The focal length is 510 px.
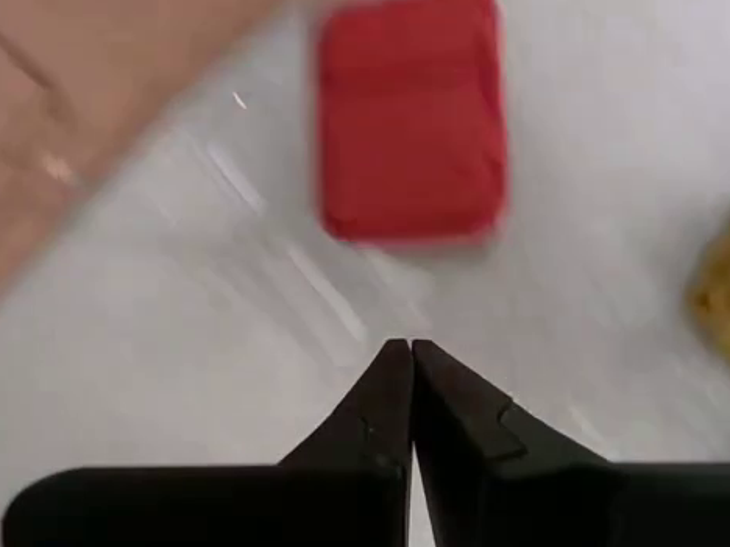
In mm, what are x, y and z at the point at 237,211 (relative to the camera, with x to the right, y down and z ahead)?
(-54, -27, 217)

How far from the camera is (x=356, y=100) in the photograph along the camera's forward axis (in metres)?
0.127

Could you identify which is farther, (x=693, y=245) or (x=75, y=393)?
(x=75, y=393)

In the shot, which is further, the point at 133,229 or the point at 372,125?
the point at 133,229

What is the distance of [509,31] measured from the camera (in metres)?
0.194

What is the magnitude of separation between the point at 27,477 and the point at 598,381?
0.258 meters

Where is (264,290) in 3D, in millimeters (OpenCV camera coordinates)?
(-42, 7, 214)

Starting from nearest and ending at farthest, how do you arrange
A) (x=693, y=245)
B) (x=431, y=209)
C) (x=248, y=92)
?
(x=431, y=209) < (x=693, y=245) < (x=248, y=92)

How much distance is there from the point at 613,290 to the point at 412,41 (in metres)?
0.118

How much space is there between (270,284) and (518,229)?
10.2 cm

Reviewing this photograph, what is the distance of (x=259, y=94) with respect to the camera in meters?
0.216

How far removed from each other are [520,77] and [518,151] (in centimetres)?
2.9

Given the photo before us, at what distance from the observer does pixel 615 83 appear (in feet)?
0.610

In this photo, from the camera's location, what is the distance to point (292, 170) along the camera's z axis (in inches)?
8.36

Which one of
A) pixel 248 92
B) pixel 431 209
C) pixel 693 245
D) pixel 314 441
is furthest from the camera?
pixel 248 92

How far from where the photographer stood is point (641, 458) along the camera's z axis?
18.1 centimetres

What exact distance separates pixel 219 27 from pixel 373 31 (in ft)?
0.395

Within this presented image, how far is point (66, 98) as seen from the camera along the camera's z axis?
22.8 cm

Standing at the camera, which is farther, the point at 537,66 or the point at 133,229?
the point at 133,229

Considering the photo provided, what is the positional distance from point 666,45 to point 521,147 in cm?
6.2

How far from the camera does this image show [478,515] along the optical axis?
0.062m

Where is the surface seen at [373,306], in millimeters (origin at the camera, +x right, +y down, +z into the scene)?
(3, 13, 204)

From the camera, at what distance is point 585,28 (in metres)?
0.188
